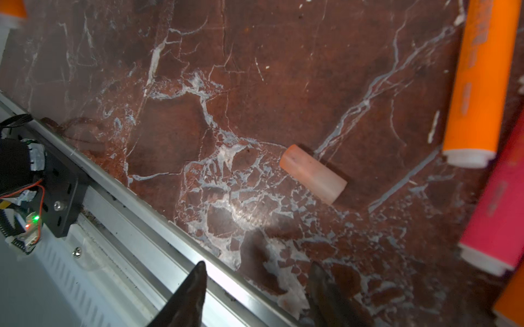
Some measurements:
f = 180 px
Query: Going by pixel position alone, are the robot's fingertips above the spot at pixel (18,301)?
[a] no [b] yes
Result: b
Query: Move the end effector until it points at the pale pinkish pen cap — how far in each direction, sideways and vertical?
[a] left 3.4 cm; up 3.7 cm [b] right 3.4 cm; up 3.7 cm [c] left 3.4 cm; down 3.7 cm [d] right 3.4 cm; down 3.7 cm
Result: b
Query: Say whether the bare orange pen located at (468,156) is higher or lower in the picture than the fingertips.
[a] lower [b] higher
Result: b
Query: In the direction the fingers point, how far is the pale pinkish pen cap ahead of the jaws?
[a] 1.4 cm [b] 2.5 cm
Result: b
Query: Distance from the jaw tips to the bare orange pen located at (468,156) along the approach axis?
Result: 0.8 cm.
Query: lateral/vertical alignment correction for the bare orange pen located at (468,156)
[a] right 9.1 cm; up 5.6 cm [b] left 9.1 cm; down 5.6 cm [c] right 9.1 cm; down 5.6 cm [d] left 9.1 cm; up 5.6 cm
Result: a
